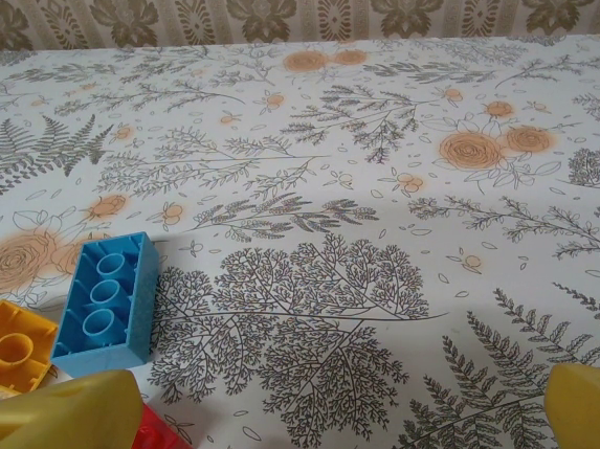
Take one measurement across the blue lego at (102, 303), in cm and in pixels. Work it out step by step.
Actual size ≈ 3.7 cm
Opposite edges: (67, 299), (153, 309)
Apparent size = √((153 - 67)² + (309 - 299)²) = 87 px
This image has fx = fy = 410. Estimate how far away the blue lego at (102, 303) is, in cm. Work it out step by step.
Depth = focal length · actual size / apparent size = 410 · 3.7 / 87 = 17.4 cm
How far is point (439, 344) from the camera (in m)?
0.182
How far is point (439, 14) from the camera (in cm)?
38.1
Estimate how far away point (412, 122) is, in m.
0.295
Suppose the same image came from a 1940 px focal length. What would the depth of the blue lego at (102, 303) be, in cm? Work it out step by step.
Depth = focal length · actual size / apparent size = 1940 · 3.7 / 87 = 82.5 cm
